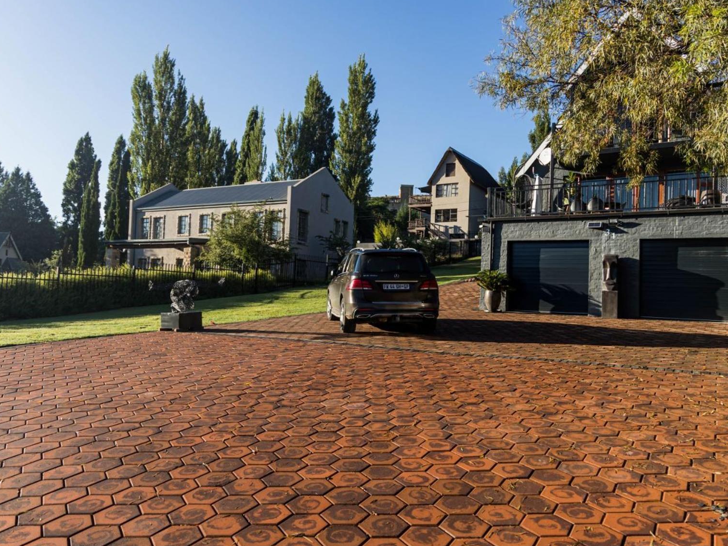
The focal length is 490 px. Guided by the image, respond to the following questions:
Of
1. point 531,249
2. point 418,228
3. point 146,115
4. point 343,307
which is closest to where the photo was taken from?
point 343,307

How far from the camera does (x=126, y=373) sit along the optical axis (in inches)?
253

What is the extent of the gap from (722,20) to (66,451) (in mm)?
7987

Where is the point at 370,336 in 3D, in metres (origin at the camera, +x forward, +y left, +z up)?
(10.38, -0.13, -1.35)

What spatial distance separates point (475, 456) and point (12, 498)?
305cm

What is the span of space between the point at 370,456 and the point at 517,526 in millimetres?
1262

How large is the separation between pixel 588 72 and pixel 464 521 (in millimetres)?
8740

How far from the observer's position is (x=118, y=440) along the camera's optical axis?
387 cm

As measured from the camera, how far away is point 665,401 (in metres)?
5.29

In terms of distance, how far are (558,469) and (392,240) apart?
3189 cm

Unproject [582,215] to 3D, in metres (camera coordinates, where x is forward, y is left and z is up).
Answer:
(15.78, -6.99, 1.85)

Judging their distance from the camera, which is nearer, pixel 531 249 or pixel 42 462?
pixel 42 462

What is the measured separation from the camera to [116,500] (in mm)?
2851

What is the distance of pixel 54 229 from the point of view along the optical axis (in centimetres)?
7711

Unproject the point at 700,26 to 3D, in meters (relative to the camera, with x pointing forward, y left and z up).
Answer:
(6.08, -4.13, 3.02)

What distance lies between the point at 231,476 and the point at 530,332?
9435 millimetres

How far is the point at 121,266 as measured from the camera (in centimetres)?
1963

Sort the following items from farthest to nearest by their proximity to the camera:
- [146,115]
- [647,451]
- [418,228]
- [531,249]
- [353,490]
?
[418,228]
[146,115]
[531,249]
[647,451]
[353,490]

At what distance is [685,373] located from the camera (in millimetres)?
6814

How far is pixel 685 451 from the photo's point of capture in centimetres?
378

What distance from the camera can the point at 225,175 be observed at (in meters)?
52.2

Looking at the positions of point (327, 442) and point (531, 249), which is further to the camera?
point (531, 249)

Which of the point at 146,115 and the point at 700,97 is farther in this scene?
the point at 146,115
